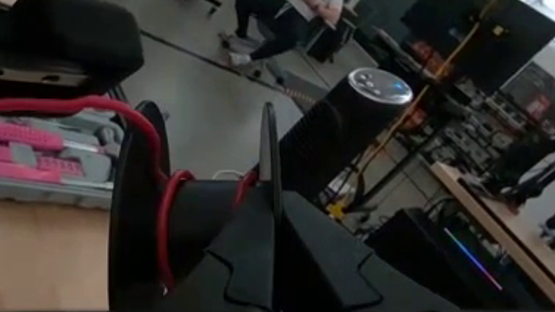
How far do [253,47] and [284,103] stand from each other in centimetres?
52.8

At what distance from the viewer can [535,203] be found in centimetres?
295.9

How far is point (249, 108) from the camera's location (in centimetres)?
336.5

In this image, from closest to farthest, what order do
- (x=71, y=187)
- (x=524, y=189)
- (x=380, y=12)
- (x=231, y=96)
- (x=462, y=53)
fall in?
(x=71, y=187)
(x=462, y=53)
(x=524, y=189)
(x=231, y=96)
(x=380, y=12)

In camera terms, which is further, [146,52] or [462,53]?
[146,52]

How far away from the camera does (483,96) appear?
2388mm

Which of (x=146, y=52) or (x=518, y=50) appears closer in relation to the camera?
(x=518, y=50)

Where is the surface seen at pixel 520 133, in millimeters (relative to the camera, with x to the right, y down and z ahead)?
(2362, -232, 4926)

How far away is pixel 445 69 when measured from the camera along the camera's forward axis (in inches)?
95.47

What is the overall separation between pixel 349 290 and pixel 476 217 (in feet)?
7.427

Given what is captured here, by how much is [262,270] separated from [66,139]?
46.6 cm

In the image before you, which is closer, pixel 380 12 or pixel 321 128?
pixel 321 128

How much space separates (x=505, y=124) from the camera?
16.266ft

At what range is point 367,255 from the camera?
76mm

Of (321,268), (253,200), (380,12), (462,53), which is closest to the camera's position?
(321,268)

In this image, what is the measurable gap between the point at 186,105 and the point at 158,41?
2.219 ft

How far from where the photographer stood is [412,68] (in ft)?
8.154

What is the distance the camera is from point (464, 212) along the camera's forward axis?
236.8 cm

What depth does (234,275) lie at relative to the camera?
2.62 inches

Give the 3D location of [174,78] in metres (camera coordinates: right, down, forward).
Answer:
(-0.631, -0.470, 2.844)

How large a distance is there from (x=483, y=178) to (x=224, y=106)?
1.554 meters

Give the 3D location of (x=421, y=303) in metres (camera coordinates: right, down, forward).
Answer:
(0.018, 0.018, 0.062)

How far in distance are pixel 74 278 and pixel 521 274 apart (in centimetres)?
224.2
